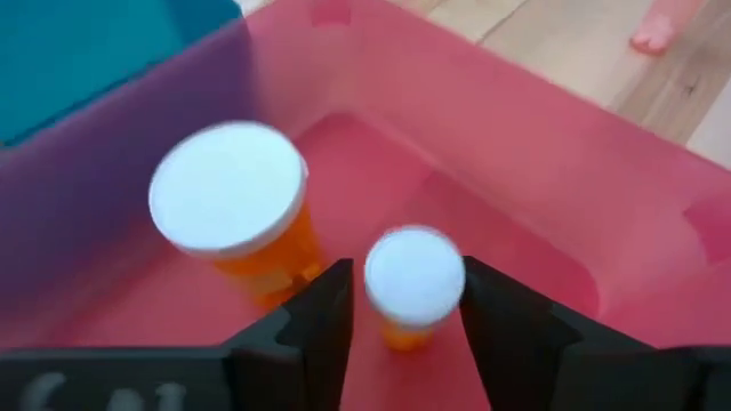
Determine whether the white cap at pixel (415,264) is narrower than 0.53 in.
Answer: No.
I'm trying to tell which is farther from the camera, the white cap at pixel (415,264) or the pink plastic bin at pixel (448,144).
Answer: The pink plastic bin.
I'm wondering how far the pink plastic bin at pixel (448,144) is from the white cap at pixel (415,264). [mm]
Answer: 107 mm.
